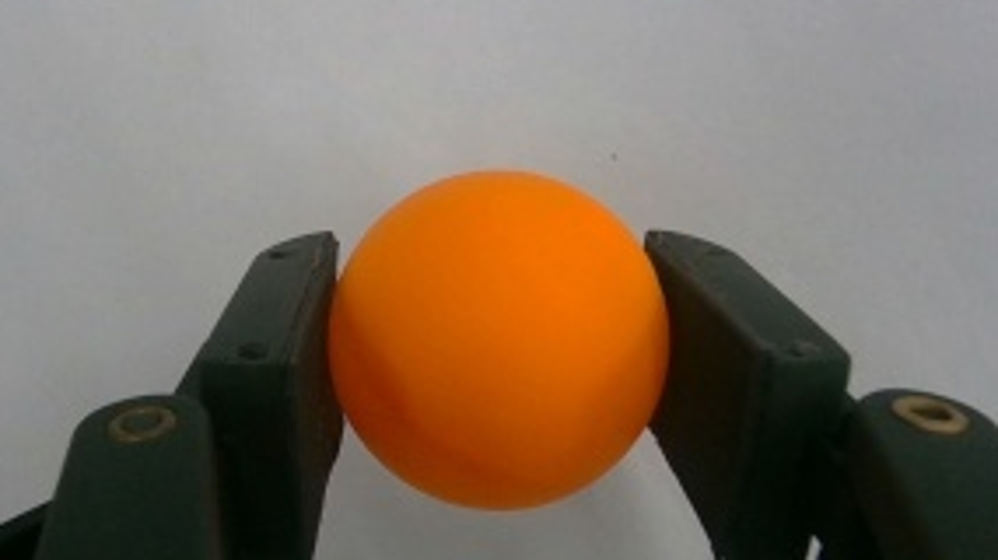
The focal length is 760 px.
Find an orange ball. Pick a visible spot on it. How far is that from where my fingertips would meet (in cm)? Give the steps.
Where the fingertips would meet: at (496, 355), depth ≈ 11.2 cm
Orange ball: at (495, 316), depth ≈ 8.7 cm
Forward = object depth − fingertip depth = 8.7 − 11.2 = -2.5 cm
Right of the fingertips ≈ -0.2 cm
Down from the fingertips ≈ -0.6 cm
Straight-line distance = √(forward² + right² + down²) = √((-2.5)² + (-0.2)² + (-0.6)²) = 2.6 cm
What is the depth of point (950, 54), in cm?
14.8
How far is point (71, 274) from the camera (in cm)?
15.1
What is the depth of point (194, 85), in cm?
15.3
